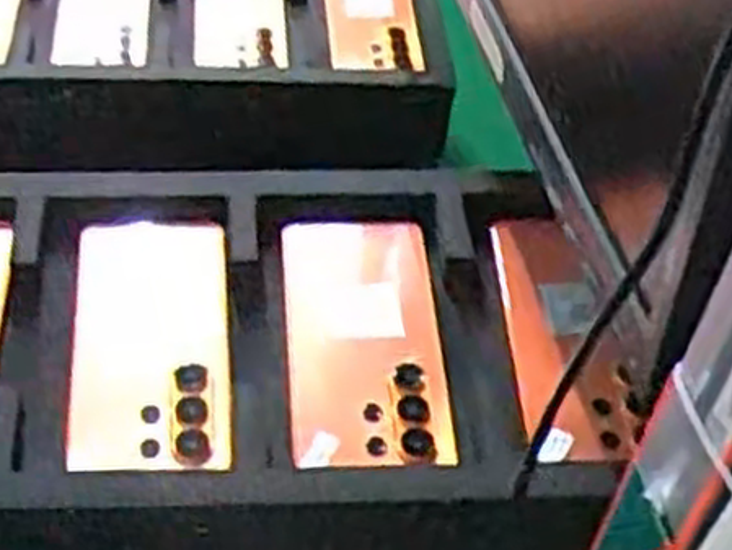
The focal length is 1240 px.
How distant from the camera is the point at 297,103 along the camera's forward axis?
1084mm

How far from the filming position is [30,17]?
1101 millimetres

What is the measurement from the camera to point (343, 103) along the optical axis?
1083 millimetres

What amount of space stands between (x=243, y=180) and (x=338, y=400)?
159 millimetres

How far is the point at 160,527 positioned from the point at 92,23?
67.8 cm

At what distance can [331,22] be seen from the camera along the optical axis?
3.850 feet

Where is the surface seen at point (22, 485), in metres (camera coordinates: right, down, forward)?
(-0.154, 0.094, 0.551)

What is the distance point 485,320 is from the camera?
686 millimetres

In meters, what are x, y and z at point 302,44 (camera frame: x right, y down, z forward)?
(-0.060, -0.218, 1.178)

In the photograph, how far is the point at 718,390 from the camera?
17.17 inches

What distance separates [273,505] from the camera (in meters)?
0.56

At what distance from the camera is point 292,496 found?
0.56 meters

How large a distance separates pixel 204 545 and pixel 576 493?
17.4 cm

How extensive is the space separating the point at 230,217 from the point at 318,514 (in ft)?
0.69

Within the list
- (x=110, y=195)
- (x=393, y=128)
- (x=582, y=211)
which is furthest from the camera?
(x=393, y=128)

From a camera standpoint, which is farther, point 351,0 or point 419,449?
point 351,0

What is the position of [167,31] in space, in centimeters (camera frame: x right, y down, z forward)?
(-19.0, -23.3, 118.3)

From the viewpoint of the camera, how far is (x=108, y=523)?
558 millimetres

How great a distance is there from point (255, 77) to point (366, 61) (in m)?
0.12

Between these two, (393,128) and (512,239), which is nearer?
(512,239)

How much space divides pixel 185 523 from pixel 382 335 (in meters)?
0.15

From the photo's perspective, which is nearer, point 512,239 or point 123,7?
point 512,239

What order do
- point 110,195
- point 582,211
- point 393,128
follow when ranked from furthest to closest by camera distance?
1. point 393,128
2. point 110,195
3. point 582,211
